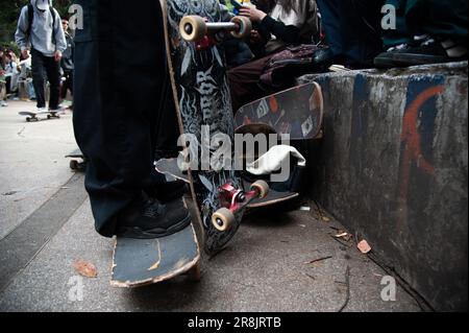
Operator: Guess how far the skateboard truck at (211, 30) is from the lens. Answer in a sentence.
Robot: I'd estimate 1.37 m.
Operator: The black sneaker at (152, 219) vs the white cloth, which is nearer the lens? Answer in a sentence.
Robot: That's the black sneaker.
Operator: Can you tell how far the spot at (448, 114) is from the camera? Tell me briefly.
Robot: 1.09 m from the camera.
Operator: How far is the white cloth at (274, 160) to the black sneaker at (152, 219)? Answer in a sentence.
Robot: I get 0.54 m.
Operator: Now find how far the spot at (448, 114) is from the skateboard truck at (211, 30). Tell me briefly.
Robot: Best guess: 0.68 m.
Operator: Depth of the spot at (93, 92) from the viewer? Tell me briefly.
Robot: 1.24 m, roughly.
